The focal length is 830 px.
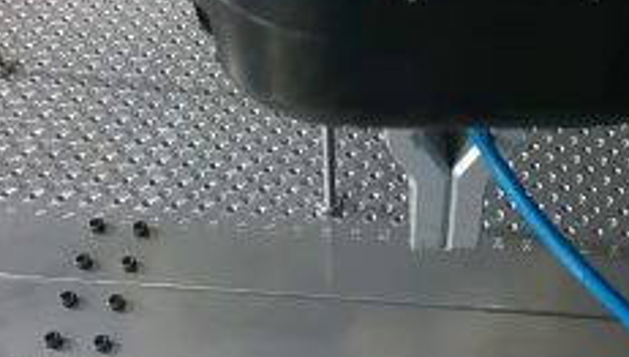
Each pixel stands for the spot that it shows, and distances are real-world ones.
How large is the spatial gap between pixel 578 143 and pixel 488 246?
5.09 inches

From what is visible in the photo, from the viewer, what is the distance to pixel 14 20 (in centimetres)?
74.7

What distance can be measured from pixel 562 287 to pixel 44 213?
362 mm

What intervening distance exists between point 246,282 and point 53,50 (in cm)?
29.7

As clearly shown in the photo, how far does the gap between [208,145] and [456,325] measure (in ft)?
0.781

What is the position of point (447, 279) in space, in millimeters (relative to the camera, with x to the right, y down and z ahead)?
(90, 68, 551)

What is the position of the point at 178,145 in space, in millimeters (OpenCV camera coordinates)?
(-103, -25, 641)

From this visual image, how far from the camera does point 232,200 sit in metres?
0.603

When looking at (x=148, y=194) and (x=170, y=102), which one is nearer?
(x=148, y=194)

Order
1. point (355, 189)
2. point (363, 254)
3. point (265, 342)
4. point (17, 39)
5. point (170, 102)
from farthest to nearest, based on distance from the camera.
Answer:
point (17, 39), point (170, 102), point (355, 189), point (363, 254), point (265, 342)

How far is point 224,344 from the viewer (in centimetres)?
52.3

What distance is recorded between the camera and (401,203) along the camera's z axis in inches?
23.41

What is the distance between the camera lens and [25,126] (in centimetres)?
65.9

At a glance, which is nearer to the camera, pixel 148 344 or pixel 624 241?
pixel 148 344

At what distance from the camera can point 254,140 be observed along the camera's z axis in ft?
2.106

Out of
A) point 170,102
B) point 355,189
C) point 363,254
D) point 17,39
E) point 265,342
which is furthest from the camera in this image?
point 17,39

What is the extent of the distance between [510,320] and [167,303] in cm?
22.3

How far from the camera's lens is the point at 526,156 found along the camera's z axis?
24.48 inches

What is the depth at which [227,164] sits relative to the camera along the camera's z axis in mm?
627

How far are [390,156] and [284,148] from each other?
0.081 m

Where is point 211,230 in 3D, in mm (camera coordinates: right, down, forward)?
(-72, 36, 585)

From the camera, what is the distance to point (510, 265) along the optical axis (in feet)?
1.825

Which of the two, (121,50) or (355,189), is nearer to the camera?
(355,189)
